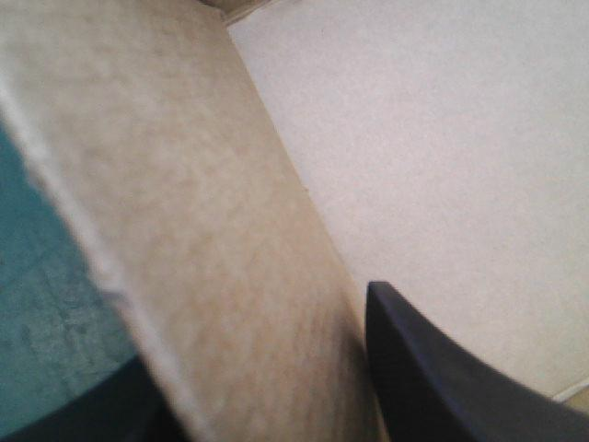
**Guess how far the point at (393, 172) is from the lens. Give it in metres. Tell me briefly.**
Maybe 0.172 m.

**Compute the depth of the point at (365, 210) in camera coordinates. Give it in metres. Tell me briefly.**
0.173 m from the camera.

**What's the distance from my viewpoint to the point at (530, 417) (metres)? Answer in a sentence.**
I'd say 0.061 m.

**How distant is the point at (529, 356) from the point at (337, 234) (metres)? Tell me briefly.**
Approximately 0.094 m.

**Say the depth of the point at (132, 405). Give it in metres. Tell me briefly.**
Somewhere near 0.068 m.

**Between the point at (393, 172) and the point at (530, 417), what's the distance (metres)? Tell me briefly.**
Somewhere around 0.117 m.

